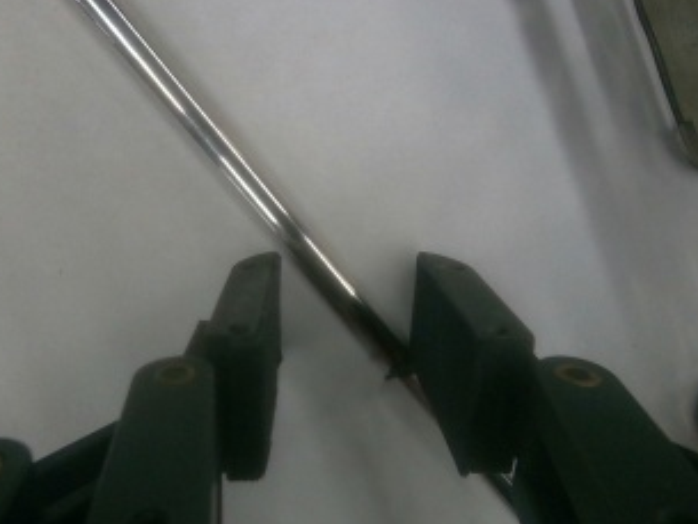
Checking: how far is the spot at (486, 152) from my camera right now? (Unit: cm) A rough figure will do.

~11 cm

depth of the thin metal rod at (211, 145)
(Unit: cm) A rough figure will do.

~10 cm

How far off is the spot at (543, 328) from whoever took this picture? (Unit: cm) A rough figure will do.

~12 cm

